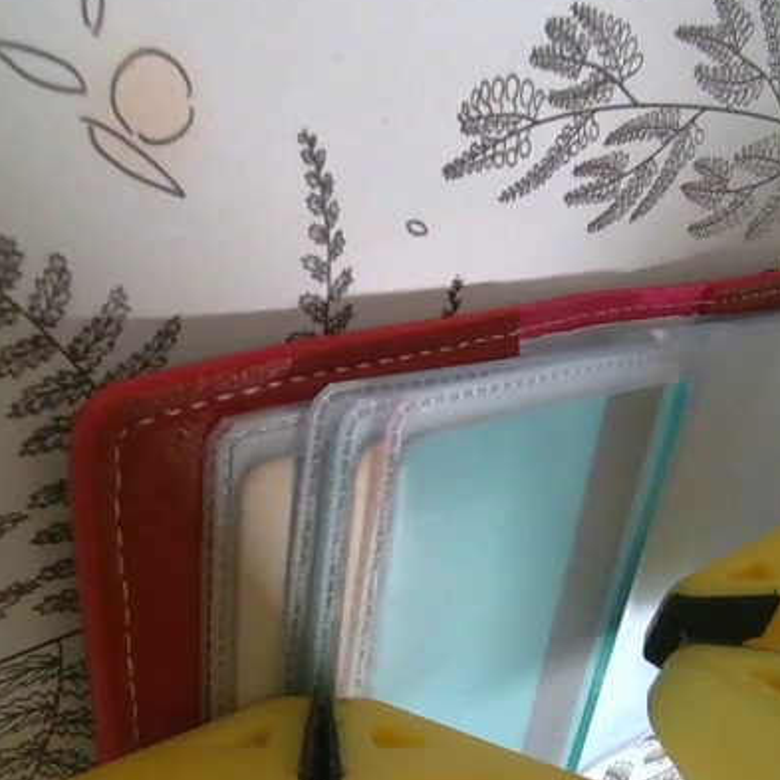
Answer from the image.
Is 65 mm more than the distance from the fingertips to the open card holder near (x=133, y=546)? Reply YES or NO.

YES

